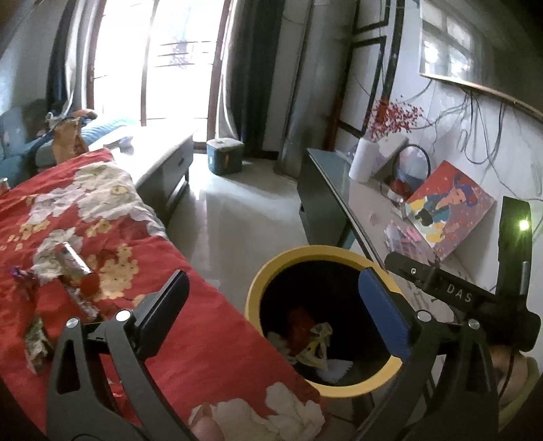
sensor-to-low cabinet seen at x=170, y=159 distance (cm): 96.6
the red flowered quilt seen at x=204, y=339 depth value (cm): 15.5
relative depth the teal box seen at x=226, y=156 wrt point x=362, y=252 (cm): 99.7
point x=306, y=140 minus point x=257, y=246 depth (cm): 53.9
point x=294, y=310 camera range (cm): 43.0
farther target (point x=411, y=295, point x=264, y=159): point x=264, y=159
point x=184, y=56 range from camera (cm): 155.5
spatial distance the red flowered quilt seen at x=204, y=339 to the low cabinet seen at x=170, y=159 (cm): 101.8
